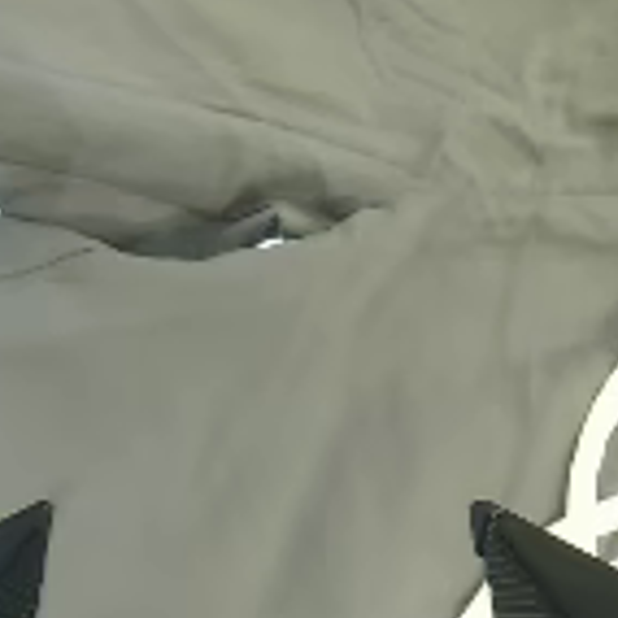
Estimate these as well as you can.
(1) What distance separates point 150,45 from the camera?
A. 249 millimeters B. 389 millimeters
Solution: B
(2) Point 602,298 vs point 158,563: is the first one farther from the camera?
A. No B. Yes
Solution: B
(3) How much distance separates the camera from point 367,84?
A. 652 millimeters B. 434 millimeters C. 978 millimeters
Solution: B
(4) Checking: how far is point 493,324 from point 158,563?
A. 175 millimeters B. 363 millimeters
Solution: A
